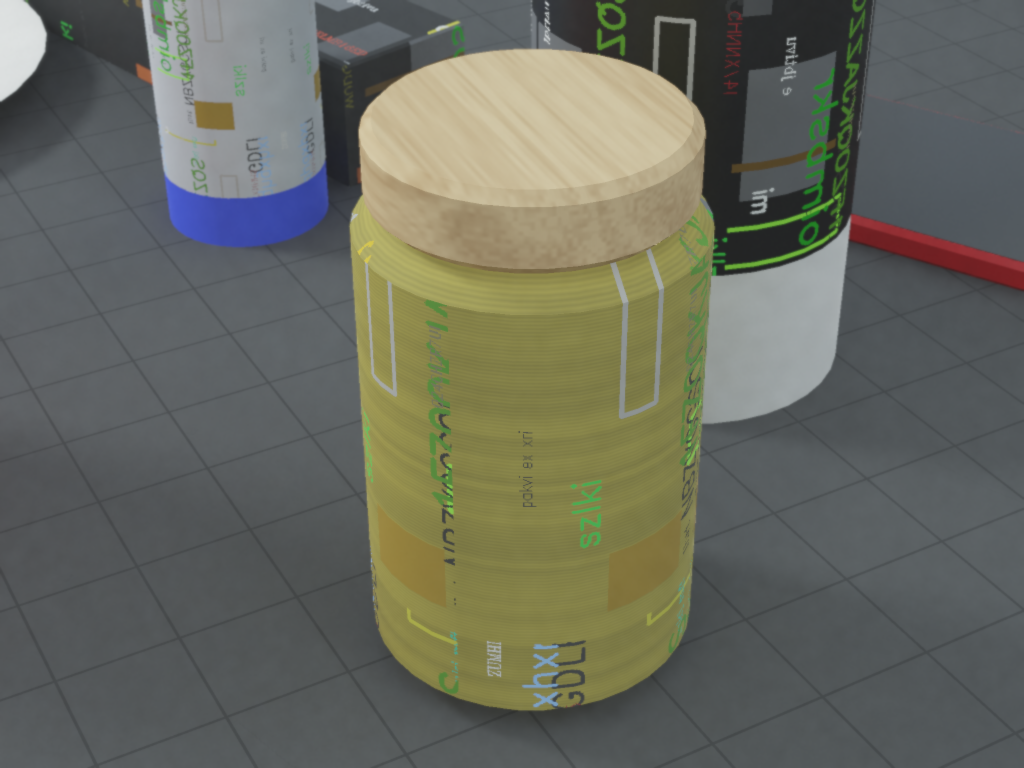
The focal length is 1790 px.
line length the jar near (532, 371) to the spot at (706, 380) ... 13 centimetres.
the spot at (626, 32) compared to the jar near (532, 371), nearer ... The jar near (532, 371).
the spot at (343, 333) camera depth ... 45 centimetres.
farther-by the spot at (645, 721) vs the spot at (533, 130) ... 4 centimetres.
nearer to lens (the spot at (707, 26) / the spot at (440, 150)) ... The spot at (440, 150).
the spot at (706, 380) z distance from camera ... 41 centimetres.
